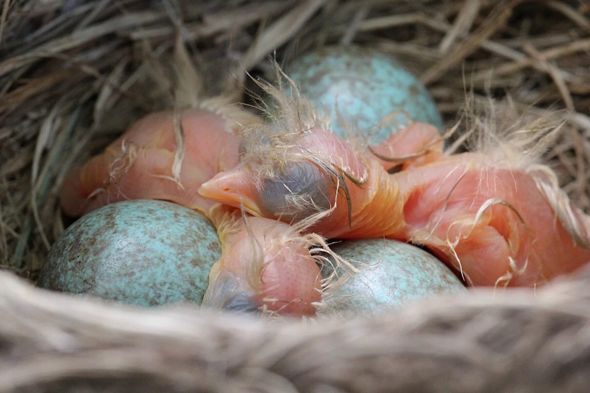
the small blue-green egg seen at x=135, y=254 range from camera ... 132 mm
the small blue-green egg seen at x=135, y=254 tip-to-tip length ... 27 mm
